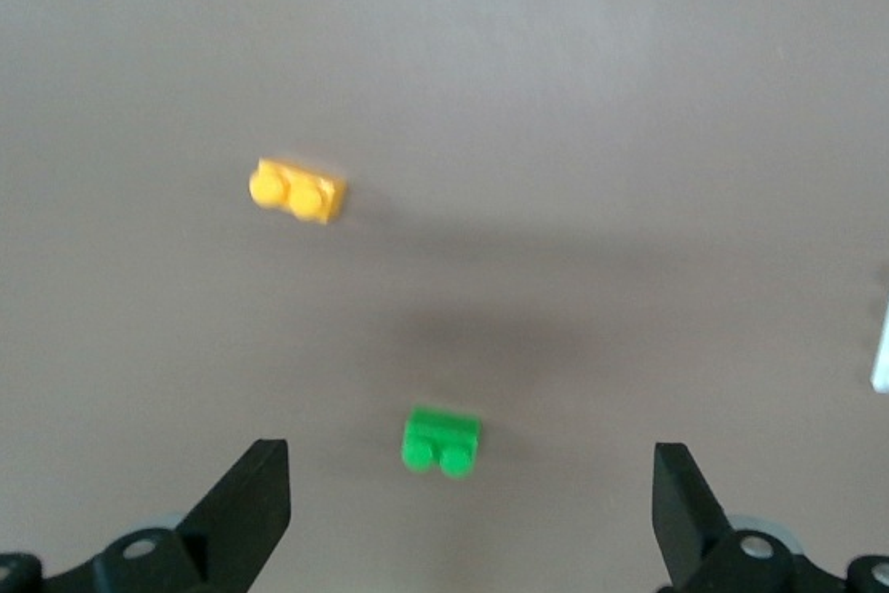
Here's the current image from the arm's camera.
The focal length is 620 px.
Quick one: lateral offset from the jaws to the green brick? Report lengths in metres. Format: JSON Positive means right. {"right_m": -0.052}
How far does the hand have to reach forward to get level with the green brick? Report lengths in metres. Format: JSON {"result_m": 0.358}
